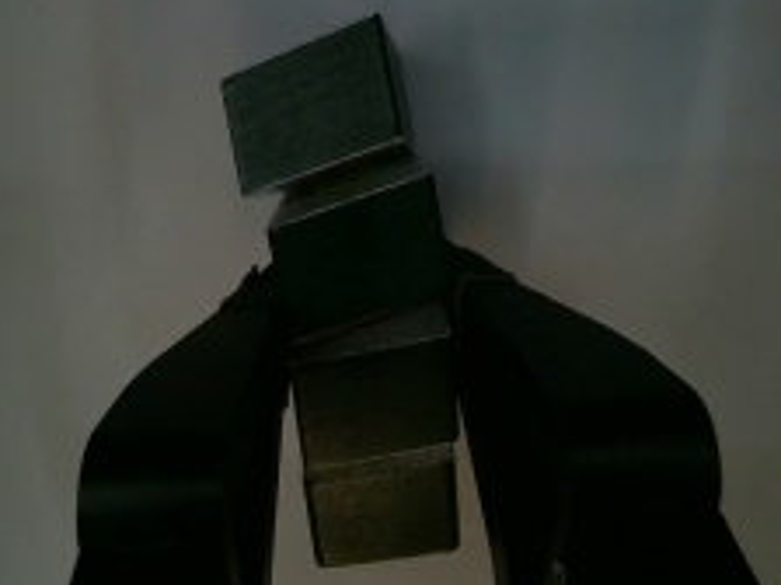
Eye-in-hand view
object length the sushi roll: 3.5 centimeters
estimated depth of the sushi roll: 11.1 centimeters
